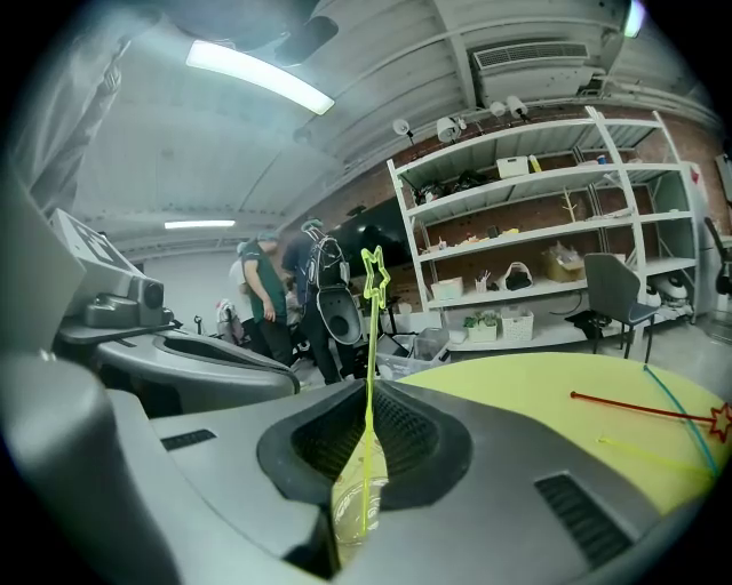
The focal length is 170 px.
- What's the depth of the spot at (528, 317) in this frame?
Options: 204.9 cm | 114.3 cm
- 114.3 cm
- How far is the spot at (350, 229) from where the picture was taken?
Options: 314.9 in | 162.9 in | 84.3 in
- 84.3 in
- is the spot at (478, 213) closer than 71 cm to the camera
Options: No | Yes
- No
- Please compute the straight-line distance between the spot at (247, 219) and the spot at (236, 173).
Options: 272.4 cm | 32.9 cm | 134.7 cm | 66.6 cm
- 134.7 cm
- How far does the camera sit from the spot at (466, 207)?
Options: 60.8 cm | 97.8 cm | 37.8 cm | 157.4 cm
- 157.4 cm
